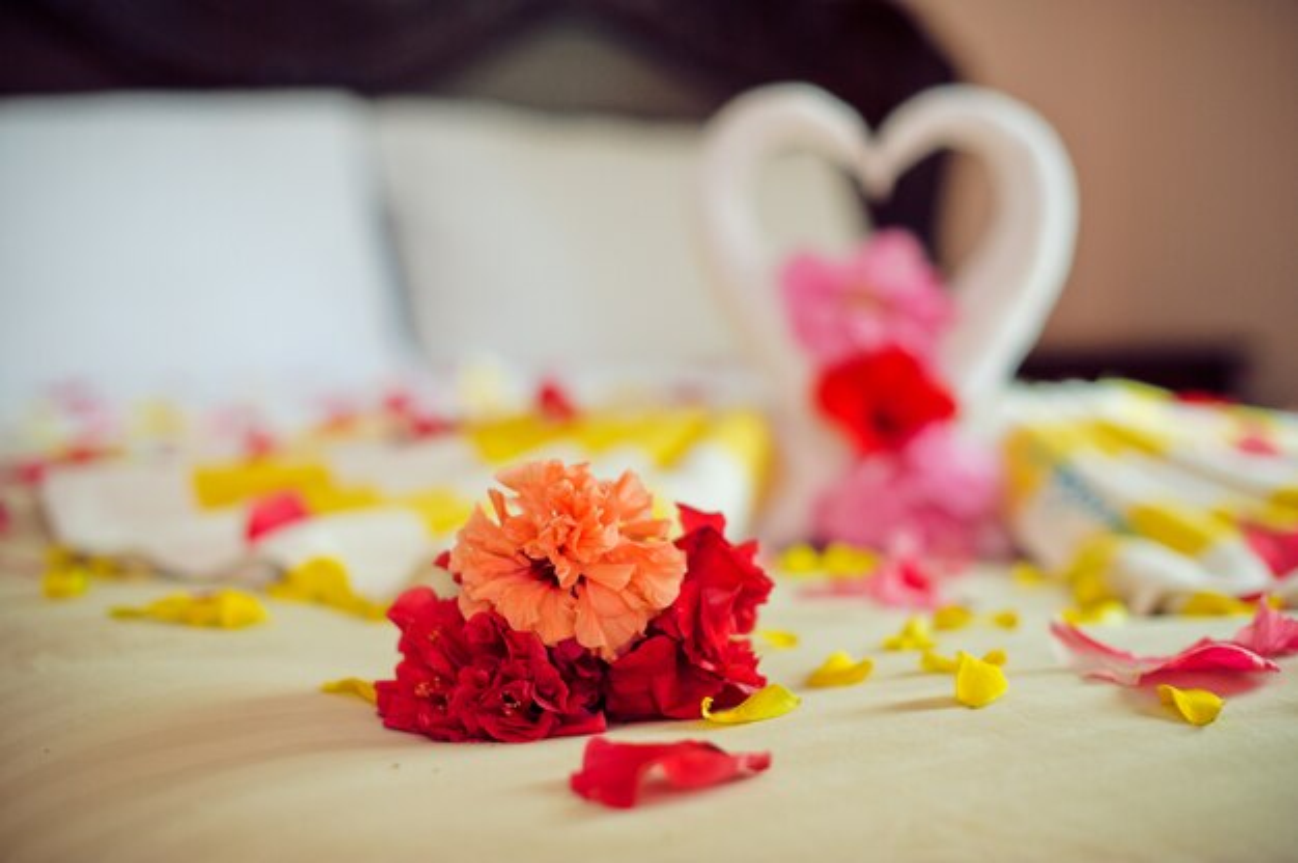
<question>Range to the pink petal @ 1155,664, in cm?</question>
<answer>63.4 cm</answer>
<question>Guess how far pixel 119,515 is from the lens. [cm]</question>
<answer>92.8 cm</answer>
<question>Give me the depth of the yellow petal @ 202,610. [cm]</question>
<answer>75.2 cm</answer>
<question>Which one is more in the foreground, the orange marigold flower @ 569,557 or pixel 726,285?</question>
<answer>the orange marigold flower @ 569,557</answer>
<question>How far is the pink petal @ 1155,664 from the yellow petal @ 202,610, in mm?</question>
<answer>342 mm</answer>
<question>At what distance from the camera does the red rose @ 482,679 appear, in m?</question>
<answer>0.608 m</answer>
